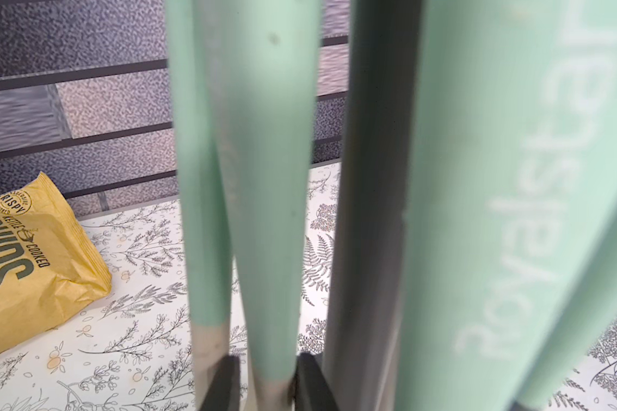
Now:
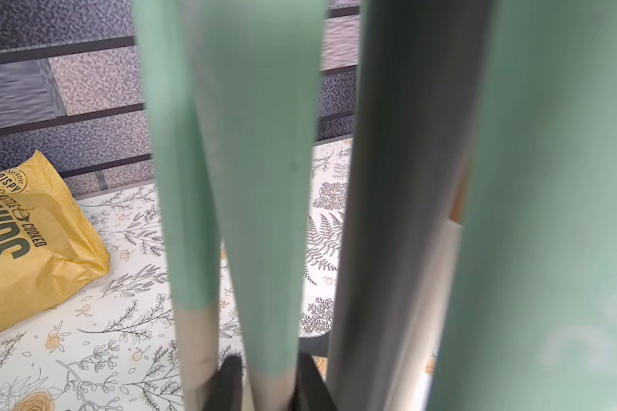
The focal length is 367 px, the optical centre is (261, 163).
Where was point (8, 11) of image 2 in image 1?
[19, 40]
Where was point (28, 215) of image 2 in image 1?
[32, 236]
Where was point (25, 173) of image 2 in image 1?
[29, 195]
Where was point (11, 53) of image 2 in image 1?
[20, 78]
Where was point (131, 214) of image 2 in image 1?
[132, 235]
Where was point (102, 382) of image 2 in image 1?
[102, 403]
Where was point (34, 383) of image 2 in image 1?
[34, 403]
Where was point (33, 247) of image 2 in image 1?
[36, 268]
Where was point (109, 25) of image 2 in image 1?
[115, 52]
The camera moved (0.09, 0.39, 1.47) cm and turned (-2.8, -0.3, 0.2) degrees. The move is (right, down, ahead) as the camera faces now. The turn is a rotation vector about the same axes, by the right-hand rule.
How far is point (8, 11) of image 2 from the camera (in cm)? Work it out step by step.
Same point in image 1: (19, 40)
Lens distortion: small, but non-square pixels can throw off triangulation
Estimated depth: about 43.8 cm
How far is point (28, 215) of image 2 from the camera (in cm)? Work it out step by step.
Same point in image 1: (32, 236)
Lens distortion: small
With the camera's turn undone = (32, 236) rotated by (2.8, 0.3, -0.2) degrees = (37, 218)
Shift in x = 37 - 28 = 9 px, too small to triangulate
Estimated depth: about 42.8 cm
